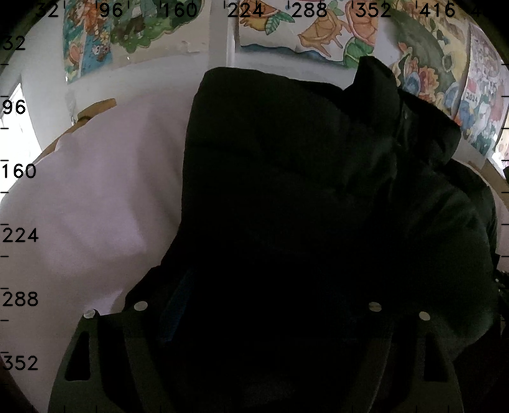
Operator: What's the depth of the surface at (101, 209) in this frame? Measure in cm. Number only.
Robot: 10.1
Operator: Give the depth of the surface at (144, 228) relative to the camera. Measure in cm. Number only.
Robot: 10.7
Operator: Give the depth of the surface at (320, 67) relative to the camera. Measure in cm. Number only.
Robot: 26.7
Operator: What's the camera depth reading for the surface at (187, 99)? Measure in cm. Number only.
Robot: 18.1
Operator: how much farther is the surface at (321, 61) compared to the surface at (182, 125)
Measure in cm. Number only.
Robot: 10.6
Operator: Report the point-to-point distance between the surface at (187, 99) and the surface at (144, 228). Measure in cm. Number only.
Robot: 15.5
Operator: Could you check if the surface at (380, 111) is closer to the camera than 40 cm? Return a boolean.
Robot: True
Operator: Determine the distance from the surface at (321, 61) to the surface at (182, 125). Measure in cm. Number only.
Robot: 29.2
